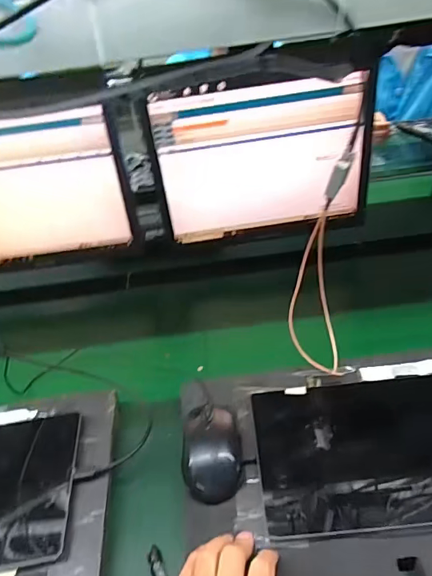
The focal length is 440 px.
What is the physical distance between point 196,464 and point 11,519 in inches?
7.41

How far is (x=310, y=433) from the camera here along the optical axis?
0.487 metres

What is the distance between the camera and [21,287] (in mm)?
815

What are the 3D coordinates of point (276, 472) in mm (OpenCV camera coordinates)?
(62, 189, 454)

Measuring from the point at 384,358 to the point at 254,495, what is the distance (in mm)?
249

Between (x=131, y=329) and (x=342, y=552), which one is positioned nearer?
(x=342, y=552)

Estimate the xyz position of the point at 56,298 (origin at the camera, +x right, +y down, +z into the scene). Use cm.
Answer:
(-30.3, 1.9, 84.0)

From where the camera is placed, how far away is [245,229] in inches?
31.99

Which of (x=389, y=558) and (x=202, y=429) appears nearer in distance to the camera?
(x=389, y=558)

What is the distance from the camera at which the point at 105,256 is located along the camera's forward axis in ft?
2.700

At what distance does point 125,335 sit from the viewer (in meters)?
0.875

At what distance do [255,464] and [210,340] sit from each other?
0.258 metres

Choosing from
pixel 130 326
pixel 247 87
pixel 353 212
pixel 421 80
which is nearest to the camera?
pixel 247 87

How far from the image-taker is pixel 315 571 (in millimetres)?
390

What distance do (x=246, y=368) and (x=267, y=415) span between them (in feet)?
0.429

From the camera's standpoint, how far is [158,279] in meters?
0.846

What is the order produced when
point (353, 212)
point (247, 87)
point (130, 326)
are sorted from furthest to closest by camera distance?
point (130, 326) > point (353, 212) > point (247, 87)

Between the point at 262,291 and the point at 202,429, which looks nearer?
the point at 202,429

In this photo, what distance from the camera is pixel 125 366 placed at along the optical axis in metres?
0.666

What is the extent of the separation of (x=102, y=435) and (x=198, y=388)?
0.127 m

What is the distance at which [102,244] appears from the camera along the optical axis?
81.0cm

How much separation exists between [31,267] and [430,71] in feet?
3.996

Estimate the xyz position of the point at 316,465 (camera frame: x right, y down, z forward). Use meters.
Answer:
(0.104, 0.185, 0.462)
